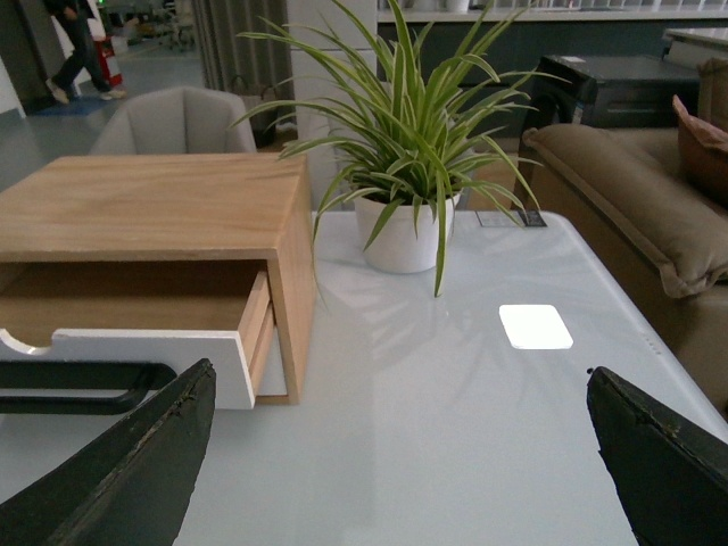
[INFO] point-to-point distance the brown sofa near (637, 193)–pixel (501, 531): 1070 mm
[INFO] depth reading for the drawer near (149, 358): 336 mm
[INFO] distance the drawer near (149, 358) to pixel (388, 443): 266 mm
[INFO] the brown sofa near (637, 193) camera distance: 1176 mm
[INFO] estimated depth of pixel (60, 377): 333 mm
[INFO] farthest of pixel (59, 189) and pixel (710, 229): pixel (710, 229)
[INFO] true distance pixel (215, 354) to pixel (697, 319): 1047 mm
